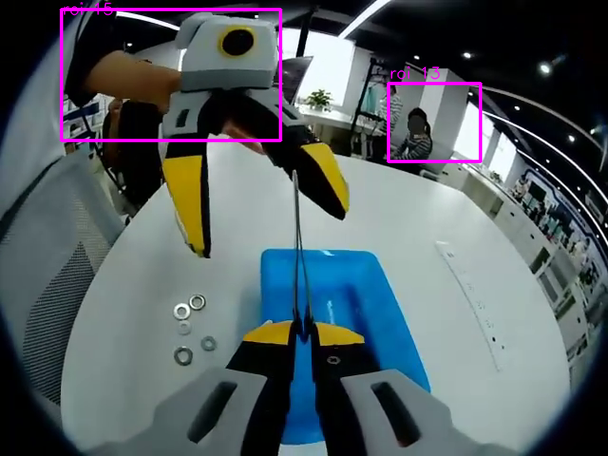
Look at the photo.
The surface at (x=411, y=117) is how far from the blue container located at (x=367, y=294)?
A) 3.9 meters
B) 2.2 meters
B) 2.2 meters
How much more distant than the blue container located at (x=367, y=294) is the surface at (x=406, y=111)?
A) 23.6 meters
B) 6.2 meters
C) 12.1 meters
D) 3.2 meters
D) 3.2 meters
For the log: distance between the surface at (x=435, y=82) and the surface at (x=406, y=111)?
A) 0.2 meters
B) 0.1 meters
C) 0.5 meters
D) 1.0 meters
D) 1.0 meters
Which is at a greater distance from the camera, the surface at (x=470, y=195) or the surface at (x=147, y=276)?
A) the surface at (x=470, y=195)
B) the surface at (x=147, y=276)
A) the surface at (x=470, y=195)
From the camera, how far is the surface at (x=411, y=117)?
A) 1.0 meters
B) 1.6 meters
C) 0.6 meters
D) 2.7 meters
B) 1.6 meters
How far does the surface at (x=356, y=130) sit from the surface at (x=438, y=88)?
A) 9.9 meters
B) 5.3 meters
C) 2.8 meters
C) 2.8 meters
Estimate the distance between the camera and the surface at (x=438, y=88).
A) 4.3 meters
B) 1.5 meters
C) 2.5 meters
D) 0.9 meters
C) 2.5 meters
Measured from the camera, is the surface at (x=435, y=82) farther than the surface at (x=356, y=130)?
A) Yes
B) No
A) Yes
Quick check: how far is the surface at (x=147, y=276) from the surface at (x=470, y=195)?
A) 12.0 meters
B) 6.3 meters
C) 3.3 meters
C) 3.3 meters
